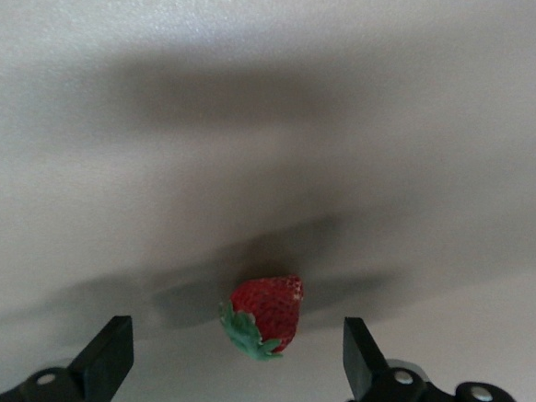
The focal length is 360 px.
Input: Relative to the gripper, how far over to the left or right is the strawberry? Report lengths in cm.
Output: right by 1.0
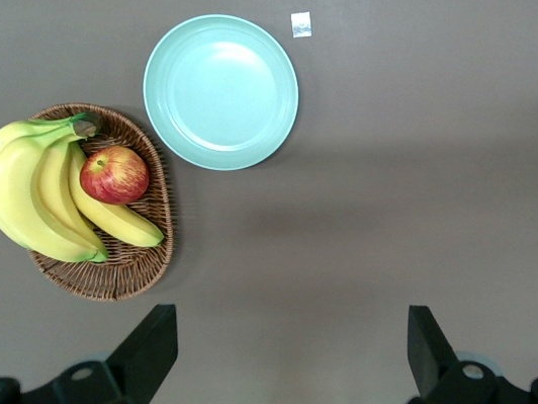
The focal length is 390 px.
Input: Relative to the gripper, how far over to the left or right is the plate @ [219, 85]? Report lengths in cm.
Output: left by 12.1
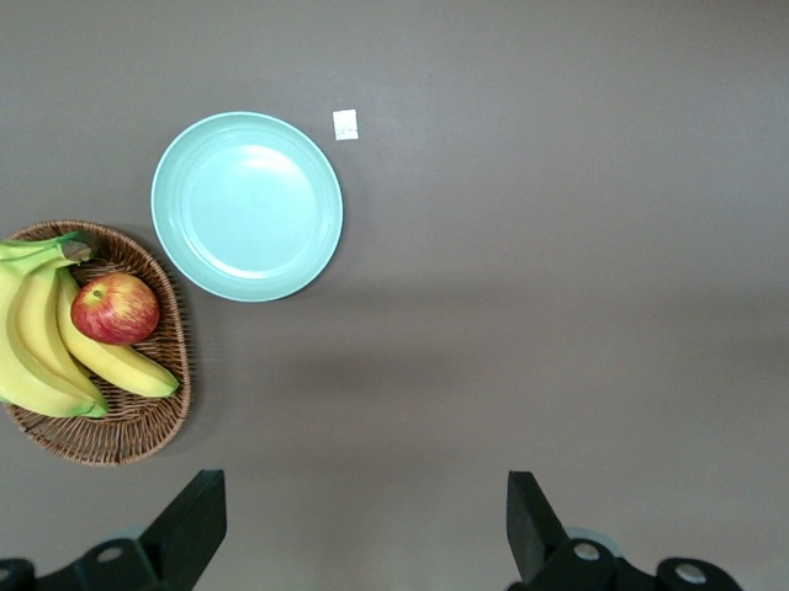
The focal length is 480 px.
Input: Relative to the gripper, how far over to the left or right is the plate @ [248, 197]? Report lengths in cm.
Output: left by 15.3
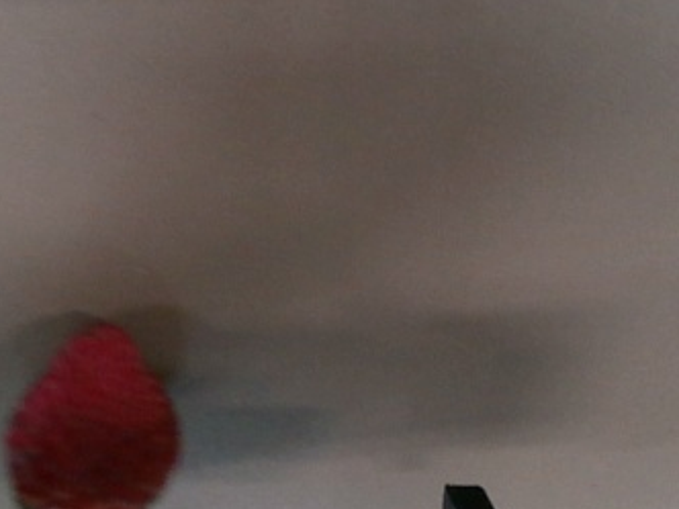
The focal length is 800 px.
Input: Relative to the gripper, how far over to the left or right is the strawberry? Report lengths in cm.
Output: left by 2.0
